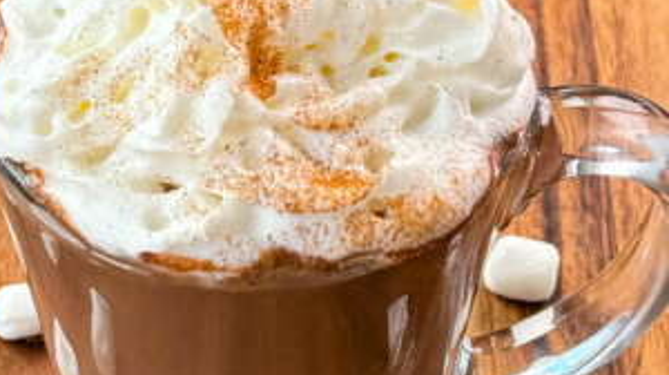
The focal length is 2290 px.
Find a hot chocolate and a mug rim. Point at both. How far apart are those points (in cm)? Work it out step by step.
Hot chocolate: at (255, 197), depth ≈ 34.1 cm
Mug rim: at (248, 271), depth ≈ 34.2 cm
Gap across the image ≈ 1.1 cm
Depth gap = 34.2 − 34.1 = 0.1 cm
Total distance = √(gap across the image² + depth gap²) = √(1.1² + 0.1²) = 1.1 cm
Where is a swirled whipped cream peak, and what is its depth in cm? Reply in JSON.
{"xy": [257, 72], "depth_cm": 35.7}
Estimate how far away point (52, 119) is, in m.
0.356
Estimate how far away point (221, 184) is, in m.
0.343
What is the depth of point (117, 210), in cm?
34.6
